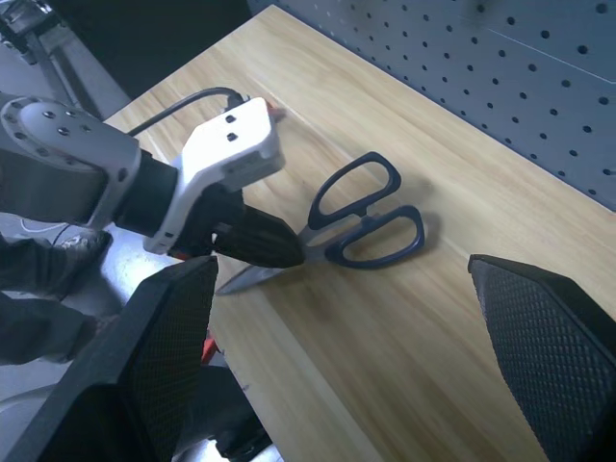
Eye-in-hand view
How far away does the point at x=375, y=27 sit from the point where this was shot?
Depth: 0.369 m.

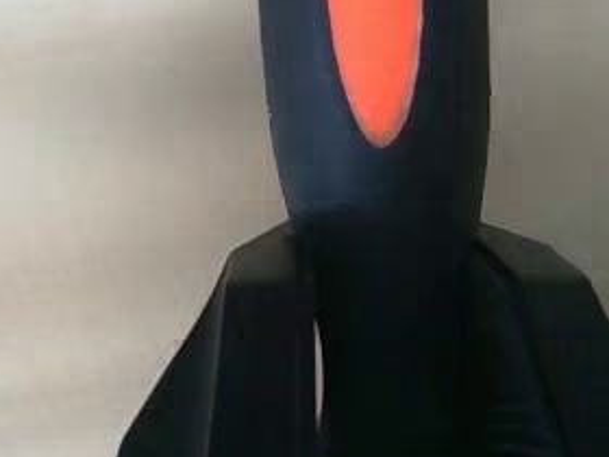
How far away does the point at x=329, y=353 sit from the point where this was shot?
Depth: 0.089 m.

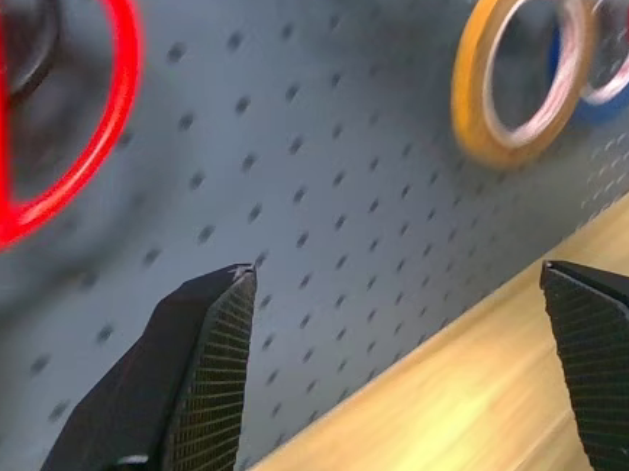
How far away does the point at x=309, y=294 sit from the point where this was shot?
Depth: 0.297 m.

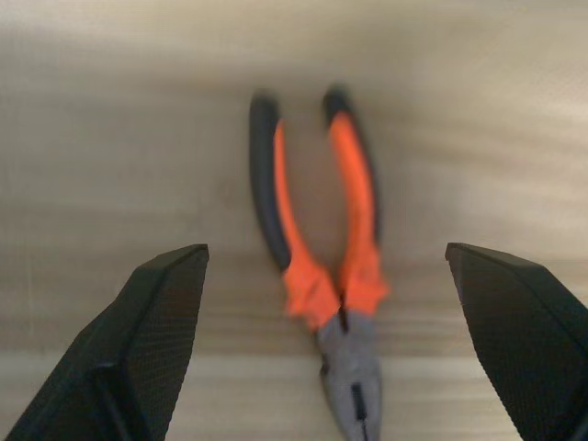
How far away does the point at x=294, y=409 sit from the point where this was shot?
Depth: 0.145 m.

